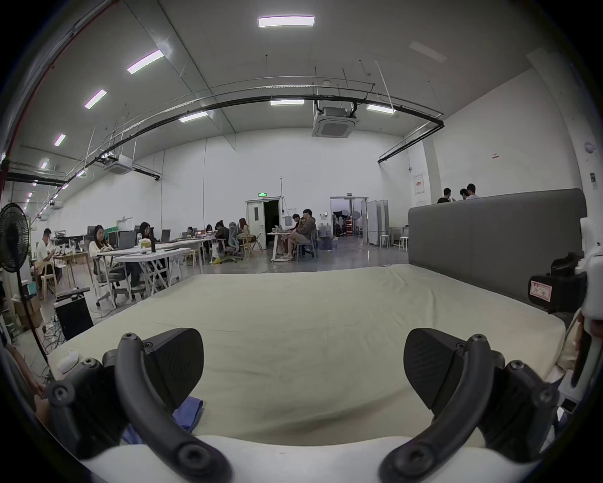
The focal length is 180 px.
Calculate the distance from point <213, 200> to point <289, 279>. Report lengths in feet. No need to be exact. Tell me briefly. I get 23 ft.
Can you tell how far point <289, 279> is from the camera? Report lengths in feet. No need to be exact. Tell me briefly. Somewhere near 4 ft.
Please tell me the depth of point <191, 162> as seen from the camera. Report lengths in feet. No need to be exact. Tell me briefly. Close to 22 ft.
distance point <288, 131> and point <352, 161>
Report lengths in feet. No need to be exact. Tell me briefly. Estimated: 10 ft.
